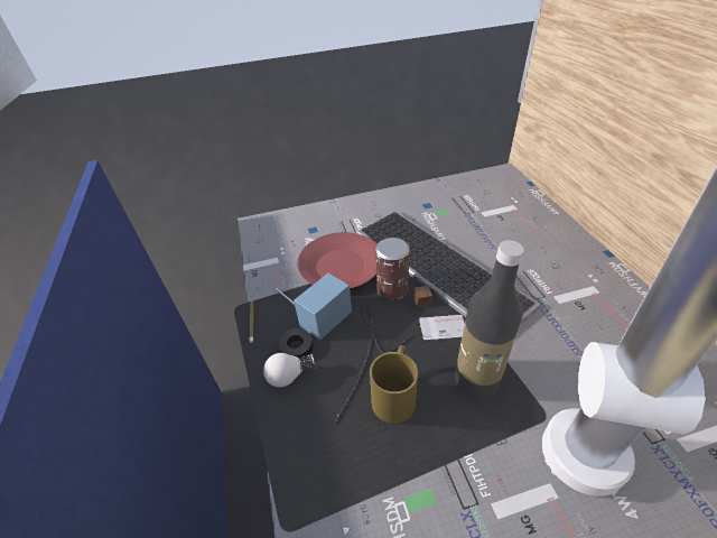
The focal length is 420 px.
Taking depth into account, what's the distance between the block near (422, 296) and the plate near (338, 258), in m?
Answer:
Best guess: 0.235 metres.
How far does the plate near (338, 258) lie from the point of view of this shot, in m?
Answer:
Depth: 0.973 metres.
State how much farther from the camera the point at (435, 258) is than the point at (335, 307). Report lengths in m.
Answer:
About 0.137 metres.
